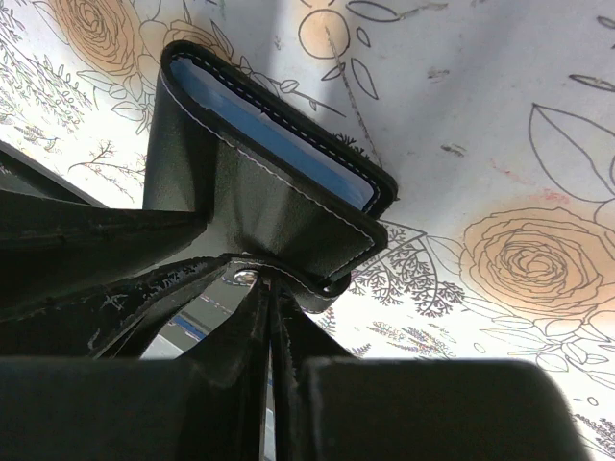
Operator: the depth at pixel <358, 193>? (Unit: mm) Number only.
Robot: 115
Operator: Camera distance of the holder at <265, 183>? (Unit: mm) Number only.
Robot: 116
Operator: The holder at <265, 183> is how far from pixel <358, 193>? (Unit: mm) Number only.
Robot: 26
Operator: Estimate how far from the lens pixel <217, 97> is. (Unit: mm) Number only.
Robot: 114
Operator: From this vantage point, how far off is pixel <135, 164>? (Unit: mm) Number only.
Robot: 173
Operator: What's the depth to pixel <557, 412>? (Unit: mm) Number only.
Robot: 33
